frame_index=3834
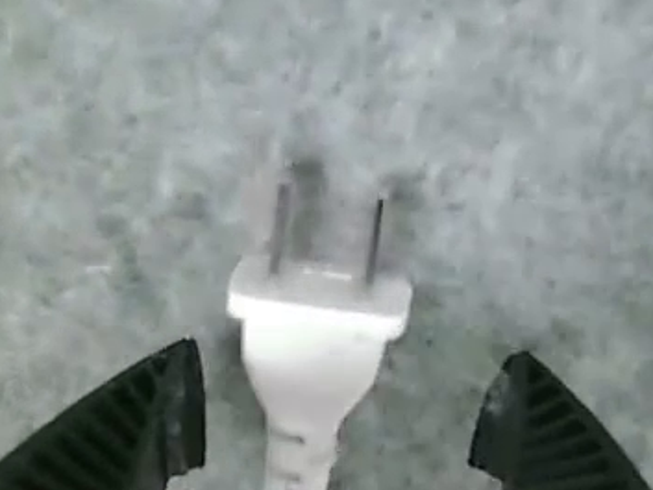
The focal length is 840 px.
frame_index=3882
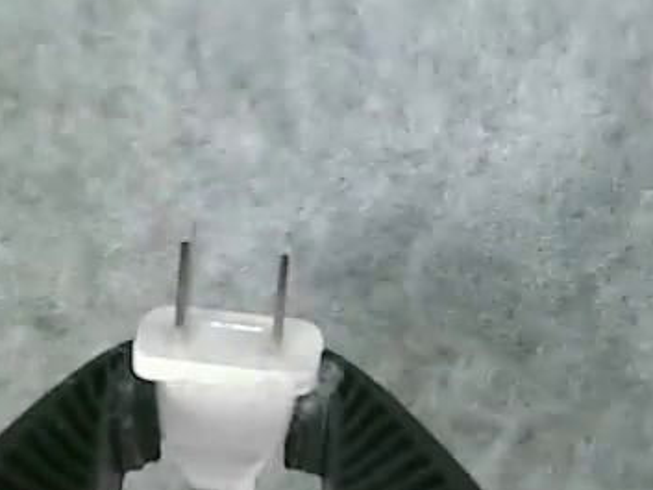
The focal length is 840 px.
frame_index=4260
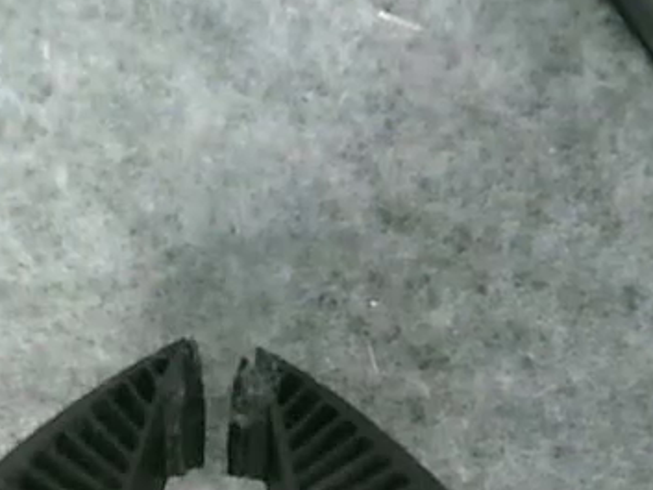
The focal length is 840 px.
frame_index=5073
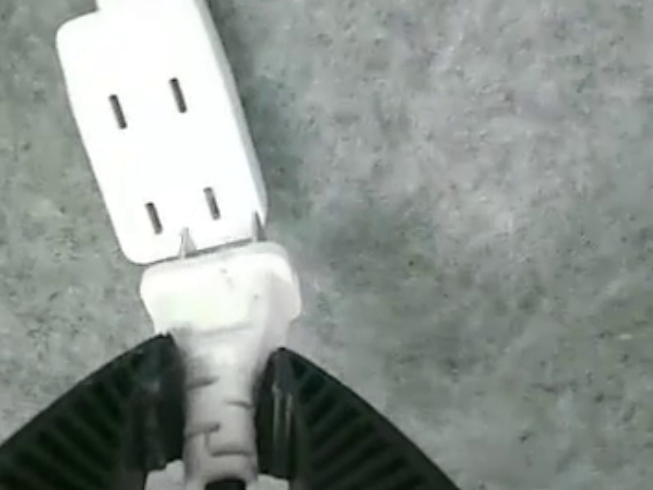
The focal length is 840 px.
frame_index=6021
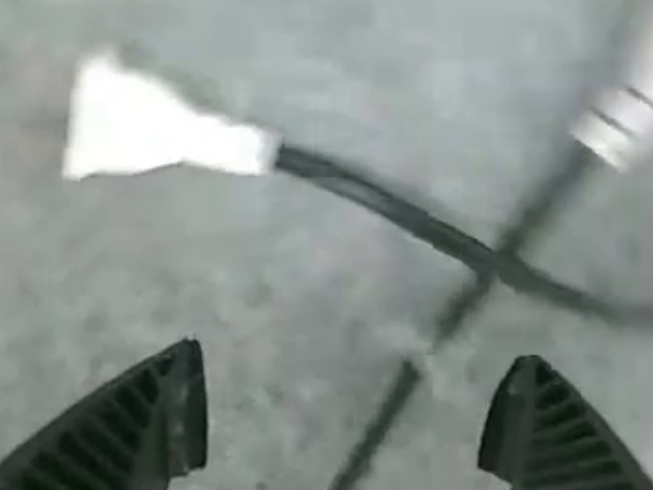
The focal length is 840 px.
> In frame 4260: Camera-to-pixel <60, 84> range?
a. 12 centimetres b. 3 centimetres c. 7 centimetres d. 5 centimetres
a
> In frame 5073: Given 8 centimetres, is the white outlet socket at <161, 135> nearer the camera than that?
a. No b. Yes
a
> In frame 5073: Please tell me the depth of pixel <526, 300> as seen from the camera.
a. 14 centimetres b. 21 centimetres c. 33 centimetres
b
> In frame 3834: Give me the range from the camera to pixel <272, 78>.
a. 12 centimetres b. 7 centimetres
a
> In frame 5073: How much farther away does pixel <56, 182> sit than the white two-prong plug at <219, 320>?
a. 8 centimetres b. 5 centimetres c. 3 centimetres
b
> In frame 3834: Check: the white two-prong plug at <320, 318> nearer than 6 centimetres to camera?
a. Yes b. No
b
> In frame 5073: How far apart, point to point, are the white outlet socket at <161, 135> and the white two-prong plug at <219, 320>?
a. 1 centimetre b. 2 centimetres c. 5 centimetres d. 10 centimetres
c
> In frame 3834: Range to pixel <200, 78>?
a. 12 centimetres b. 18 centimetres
a
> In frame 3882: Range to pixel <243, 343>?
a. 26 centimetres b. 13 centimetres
b
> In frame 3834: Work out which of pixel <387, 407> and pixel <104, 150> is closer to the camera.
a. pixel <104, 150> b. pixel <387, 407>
a
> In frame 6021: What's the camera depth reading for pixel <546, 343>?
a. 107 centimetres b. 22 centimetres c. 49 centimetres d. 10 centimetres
b
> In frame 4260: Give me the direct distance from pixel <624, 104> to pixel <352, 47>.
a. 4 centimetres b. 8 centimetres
a
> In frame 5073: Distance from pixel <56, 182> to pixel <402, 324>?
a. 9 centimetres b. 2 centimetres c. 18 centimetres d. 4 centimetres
a
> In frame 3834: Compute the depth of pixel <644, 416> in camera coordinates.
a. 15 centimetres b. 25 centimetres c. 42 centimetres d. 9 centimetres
a
